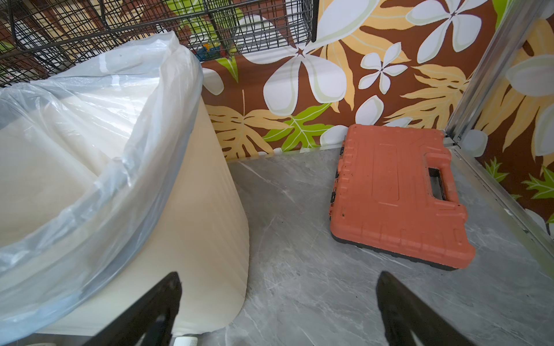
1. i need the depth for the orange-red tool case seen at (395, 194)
330 millimeters
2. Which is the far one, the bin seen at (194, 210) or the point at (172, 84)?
The bin seen at (194, 210)
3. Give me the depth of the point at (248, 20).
349 millimeters
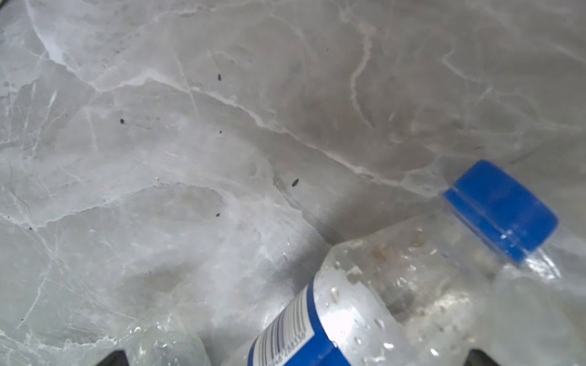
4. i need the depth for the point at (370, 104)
147 millimeters
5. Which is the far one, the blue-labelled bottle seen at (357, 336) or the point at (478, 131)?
The point at (478, 131)
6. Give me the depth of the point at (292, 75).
154 millimeters
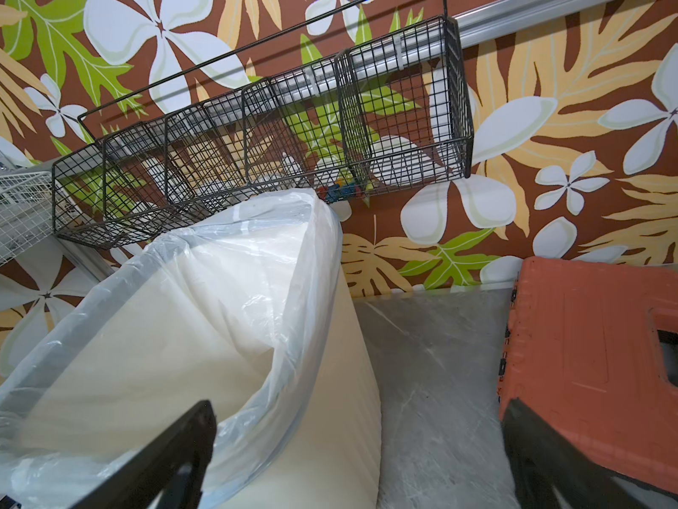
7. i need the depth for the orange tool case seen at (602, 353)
321 millimeters
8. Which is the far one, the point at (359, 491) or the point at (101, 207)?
The point at (101, 207)
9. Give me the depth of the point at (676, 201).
394 millimeters
